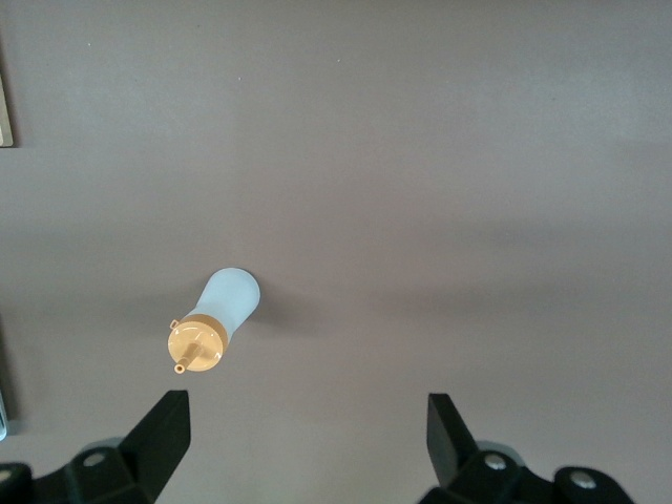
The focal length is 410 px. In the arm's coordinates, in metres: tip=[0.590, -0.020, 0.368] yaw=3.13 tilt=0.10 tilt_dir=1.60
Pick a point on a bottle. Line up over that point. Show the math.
Bottle: at (200, 340)
Where the gripper would land: (326, 238)
Gap right in the picture: about -0.118 m
Gap up in the picture: about -0.067 m
Picture right, in the arm's axes = (cos(yaw), sin(yaw)) = (cos(3.13), sin(3.13)) = (-1.000, 0.012)
Picture up, in the arm's axes = (-sin(yaw), cos(yaw)) = (-0.012, -1.000)
Move = gap right * picture right + gap up * picture up = -0.118 * (-1.000, 0.012) + (-0.067) * (-0.012, -1.000) = (0.119, 0.066) m
Goal = tip + move = (0.590, -0.020) + (0.119, 0.066) = (0.709, 0.046) m
Length of the move = sqrt(0.119^2 + 0.066^2) = 0.136 m
Lined up before moving (within 0.02 m)? 0.136 >= 0.02, so no
